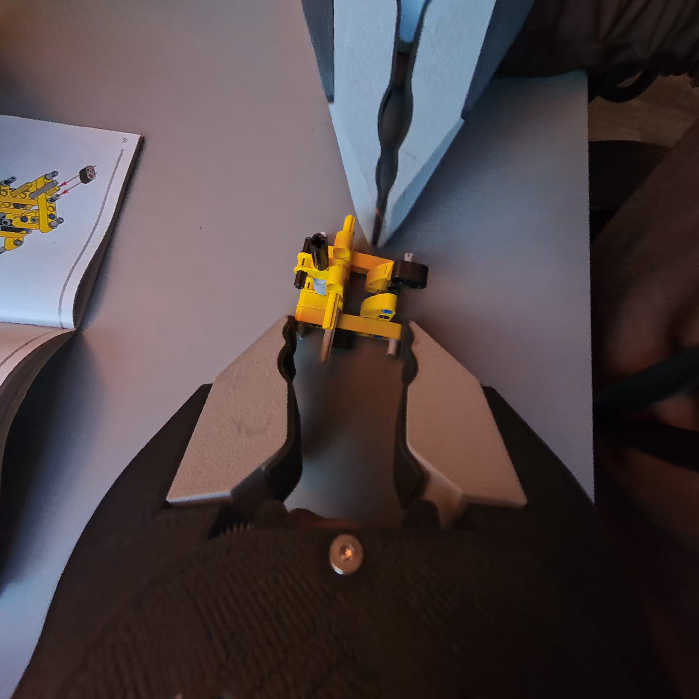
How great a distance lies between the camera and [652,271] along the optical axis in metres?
0.163

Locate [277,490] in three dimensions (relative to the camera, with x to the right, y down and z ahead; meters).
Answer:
(-0.017, 0.034, 0.072)

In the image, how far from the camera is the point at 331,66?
121 millimetres

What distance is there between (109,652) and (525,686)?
0.181ft

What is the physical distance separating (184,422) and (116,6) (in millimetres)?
294

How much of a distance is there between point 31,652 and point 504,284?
0.268 metres

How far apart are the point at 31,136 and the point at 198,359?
162mm

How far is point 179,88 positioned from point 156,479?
0.234m

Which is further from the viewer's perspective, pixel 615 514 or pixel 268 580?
pixel 615 514

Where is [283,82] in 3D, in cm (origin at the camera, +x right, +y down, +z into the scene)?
(-4.3, -17.6, 19.3)

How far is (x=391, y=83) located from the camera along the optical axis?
4.81 inches

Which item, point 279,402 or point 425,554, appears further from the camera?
point 279,402

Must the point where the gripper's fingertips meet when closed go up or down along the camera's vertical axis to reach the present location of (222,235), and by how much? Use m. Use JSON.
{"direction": "up", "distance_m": 0.048}

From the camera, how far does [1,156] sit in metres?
0.160

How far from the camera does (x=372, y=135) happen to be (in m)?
0.131

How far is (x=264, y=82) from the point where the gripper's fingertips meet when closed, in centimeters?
17.3

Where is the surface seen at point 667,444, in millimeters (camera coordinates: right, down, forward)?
(148, 44, 136)

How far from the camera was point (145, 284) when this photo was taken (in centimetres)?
15.1

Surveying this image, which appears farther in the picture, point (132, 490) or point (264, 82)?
point (264, 82)

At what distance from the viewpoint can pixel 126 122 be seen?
6.85 inches

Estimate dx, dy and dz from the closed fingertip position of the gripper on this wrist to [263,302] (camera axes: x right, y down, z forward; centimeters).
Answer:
(-4.5, -1.0, 0.3)

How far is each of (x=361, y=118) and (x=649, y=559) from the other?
0.768 ft

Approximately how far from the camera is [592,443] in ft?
0.499

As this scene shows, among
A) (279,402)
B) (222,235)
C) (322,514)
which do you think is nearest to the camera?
(279,402)

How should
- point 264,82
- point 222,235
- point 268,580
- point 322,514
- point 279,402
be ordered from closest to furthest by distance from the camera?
1. point 268,580
2. point 279,402
3. point 322,514
4. point 222,235
5. point 264,82

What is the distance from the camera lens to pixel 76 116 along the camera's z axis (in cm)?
17.1

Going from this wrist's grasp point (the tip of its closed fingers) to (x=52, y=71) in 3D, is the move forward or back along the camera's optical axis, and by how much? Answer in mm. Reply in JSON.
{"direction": "forward", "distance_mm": 25}
